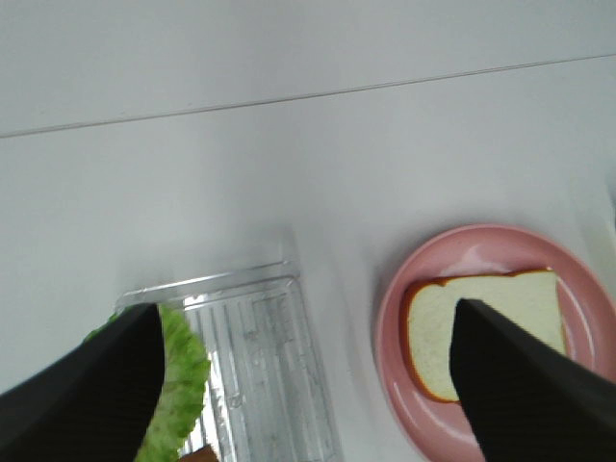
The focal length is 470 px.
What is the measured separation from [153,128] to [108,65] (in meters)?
0.070

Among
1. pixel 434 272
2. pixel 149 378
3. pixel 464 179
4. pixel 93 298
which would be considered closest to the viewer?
pixel 149 378

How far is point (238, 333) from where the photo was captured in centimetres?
38.4

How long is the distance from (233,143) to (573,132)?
323 mm

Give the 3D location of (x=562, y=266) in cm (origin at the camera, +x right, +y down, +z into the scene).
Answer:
(21.5, 4.7, 40.3)

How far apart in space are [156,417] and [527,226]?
1.135 feet

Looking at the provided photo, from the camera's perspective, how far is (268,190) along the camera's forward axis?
0.413 m

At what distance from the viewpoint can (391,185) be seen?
1.400 feet

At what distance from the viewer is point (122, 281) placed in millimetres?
382

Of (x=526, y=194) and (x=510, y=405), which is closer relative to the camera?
(x=510, y=405)

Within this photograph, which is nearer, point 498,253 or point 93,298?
point 93,298

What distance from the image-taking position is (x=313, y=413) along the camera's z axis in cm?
37.8

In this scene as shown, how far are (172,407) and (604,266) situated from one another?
1.274 ft

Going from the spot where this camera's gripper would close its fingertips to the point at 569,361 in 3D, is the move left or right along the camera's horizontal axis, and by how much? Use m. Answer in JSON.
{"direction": "right", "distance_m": 0.049}

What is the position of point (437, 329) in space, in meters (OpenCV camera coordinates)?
(0.104, 0.095, 0.378)

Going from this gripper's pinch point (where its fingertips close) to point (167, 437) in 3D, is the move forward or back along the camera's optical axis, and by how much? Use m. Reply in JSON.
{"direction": "forward", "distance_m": 0.216}

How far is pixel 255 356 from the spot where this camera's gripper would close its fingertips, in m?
0.278

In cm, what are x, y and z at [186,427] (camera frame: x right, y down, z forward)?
(-8.9, 16.1, 35.4)

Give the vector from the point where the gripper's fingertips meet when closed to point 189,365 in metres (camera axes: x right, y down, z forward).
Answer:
(-0.090, 0.088, 0.247)

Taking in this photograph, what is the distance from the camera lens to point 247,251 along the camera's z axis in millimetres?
399

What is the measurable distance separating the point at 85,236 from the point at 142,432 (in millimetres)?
315

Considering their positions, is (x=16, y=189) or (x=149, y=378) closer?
(x=149, y=378)

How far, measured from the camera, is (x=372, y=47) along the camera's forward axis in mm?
454

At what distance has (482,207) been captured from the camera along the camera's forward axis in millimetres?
432

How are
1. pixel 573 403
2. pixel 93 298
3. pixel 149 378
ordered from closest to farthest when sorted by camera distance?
pixel 573 403, pixel 149 378, pixel 93 298

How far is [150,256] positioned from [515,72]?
1.250ft

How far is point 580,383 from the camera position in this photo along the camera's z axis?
8.0 centimetres
